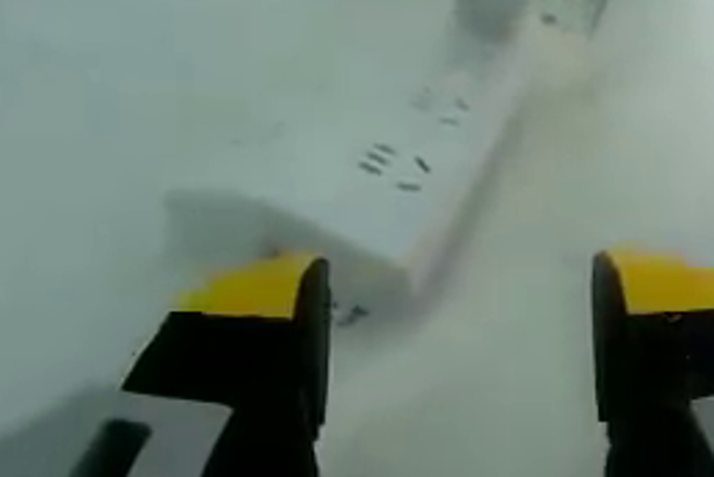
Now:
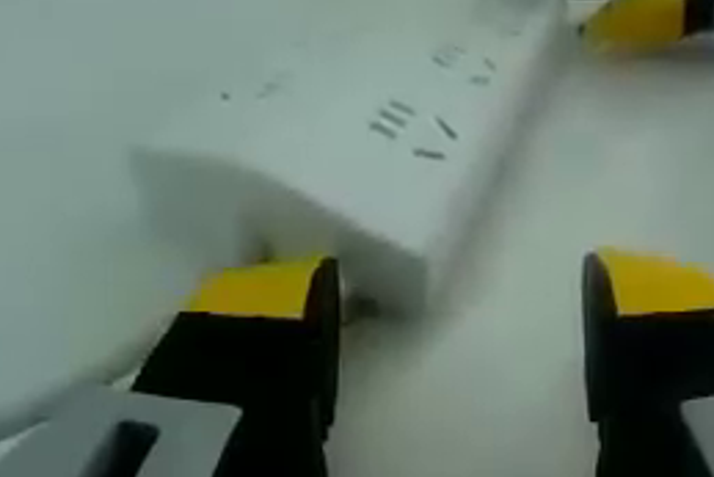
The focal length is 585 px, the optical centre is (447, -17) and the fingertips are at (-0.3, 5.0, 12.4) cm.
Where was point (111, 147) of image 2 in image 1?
[137, 192]
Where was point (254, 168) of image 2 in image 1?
[264, 204]
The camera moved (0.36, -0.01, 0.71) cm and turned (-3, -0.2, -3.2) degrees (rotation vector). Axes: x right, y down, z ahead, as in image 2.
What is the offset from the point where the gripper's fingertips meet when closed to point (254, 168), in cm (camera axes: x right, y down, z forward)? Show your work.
In image 1: (264, 204)
Lens distortion: too large to triangulate
Estimated depth ≈ 11.9 cm
Right of the camera ≈ -4.2 cm
Down from the camera ≈ 4.1 cm
Offset = (right, down, depth) − fingertips = (-4.2, 4.1, 11.9) − (-0.3, 5.0, 12.4) = (-3.9, -0.9, -0.5) cm
Would the fingertips close on that exact spot? maybe
